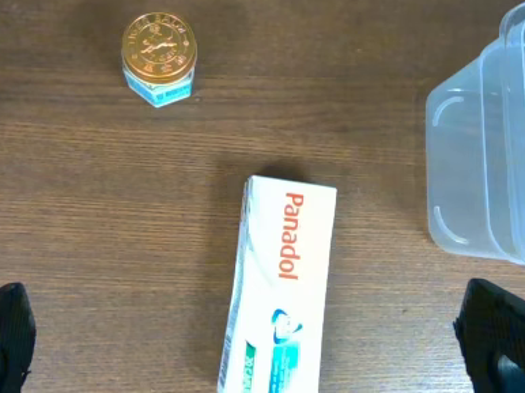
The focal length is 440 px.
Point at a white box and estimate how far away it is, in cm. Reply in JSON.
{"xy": [271, 354], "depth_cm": 23.0}
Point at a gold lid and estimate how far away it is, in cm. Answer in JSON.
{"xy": [159, 46], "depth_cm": 23.5}
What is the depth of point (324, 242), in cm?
24.6
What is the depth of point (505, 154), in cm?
20.3
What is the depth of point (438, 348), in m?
0.27
